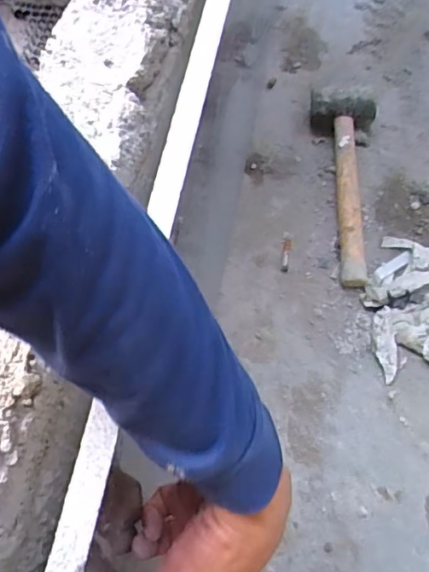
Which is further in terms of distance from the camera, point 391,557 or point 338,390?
point 338,390

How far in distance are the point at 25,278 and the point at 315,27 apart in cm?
95.7

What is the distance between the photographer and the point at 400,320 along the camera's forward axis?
2.226 ft

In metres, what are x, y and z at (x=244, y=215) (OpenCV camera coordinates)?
(0.044, -0.104, 0.775)

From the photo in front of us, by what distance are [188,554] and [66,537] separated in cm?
8.0

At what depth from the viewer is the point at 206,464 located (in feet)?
0.847

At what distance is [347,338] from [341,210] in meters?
0.185

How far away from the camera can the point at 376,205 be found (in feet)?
2.570

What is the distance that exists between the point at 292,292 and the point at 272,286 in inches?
1.16

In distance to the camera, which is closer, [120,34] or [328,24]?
[120,34]

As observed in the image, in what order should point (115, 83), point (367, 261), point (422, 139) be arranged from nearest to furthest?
point (115, 83), point (367, 261), point (422, 139)

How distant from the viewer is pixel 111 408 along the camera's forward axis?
25.4 cm

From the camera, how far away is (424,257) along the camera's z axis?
28.02 inches

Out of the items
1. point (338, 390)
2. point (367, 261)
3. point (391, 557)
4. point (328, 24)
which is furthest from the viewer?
point (328, 24)

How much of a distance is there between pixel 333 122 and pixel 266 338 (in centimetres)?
36.4

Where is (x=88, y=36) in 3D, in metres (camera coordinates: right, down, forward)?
(-0.107, -0.212, 0.448)

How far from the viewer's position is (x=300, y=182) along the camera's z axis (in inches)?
31.87

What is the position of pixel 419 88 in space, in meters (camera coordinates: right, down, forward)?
(0.347, -0.336, 0.897)

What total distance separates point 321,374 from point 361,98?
0.421 metres

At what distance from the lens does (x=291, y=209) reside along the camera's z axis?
78.6cm

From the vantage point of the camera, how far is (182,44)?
49.1 centimetres

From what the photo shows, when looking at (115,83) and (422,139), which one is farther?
(422,139)

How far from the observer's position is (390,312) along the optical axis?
2.230ft
